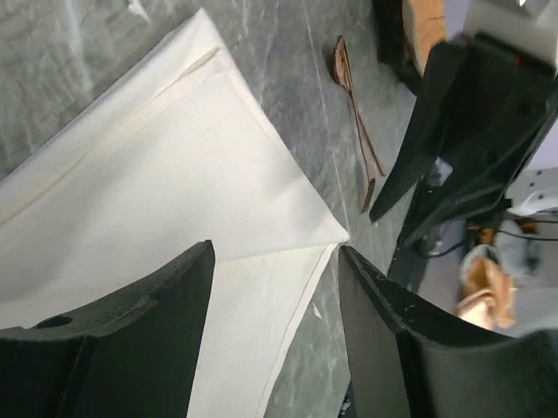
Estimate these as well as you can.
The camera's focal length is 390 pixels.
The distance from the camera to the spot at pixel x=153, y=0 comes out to 25 centimetres.
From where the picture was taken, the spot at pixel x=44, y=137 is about 19 centimetres away.
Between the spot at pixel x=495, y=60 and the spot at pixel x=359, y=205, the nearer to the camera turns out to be the spot at pixel x=495, y=60.
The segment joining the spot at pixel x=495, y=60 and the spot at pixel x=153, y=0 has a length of 21 centimetres.
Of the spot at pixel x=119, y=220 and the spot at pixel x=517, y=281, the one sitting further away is the spot at pixel x=517, y=281.
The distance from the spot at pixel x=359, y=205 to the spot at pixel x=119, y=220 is 32 centimetres.
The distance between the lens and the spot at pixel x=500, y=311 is 91 centimetres.
